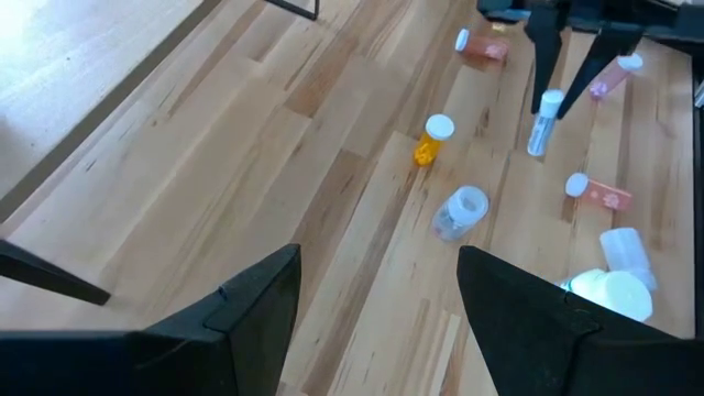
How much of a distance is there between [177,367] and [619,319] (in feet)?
0.24

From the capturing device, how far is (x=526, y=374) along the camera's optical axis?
0.240 feet

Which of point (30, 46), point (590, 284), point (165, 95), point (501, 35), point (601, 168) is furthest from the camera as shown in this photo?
point (501, 35)

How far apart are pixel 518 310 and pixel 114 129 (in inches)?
16.49

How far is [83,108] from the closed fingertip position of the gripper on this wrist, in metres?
0.21

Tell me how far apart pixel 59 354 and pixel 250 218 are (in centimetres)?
32.0

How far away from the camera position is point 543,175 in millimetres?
410

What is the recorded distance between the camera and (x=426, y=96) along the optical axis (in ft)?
1.44

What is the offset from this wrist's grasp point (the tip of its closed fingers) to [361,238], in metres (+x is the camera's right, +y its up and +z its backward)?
(-0.003, -0.017, -0.242)

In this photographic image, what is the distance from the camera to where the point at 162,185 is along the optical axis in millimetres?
348

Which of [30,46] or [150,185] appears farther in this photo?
[150,185]

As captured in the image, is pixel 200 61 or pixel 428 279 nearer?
pixel 428 279

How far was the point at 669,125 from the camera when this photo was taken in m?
0.47

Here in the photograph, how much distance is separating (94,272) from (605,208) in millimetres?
524

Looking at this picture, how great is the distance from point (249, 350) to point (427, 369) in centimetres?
28.3

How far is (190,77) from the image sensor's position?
40.7 cm

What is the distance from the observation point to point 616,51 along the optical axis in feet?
0.94

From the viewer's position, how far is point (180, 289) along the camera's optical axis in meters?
0.31

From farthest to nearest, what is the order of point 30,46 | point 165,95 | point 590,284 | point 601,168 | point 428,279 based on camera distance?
point 601,168 > point 165,95 > point 428,279 > point 590,284 > point 30,46

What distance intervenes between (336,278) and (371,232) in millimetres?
58

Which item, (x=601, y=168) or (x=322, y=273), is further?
(x=601, y=168)

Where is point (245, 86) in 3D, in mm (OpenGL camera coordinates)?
(-126, 133, -411)

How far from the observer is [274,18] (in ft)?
1.51

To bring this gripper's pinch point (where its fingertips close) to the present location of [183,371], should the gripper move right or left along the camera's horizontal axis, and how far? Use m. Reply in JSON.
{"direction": "left", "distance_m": 0.031}

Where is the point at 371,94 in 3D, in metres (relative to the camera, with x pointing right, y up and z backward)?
(0.020, 0.129, -0.429)

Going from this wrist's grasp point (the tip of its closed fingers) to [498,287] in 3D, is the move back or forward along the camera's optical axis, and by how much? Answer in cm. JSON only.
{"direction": "back", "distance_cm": 2.7}

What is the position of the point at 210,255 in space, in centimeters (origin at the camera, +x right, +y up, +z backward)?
(-13.2, -5.0, -32.6)
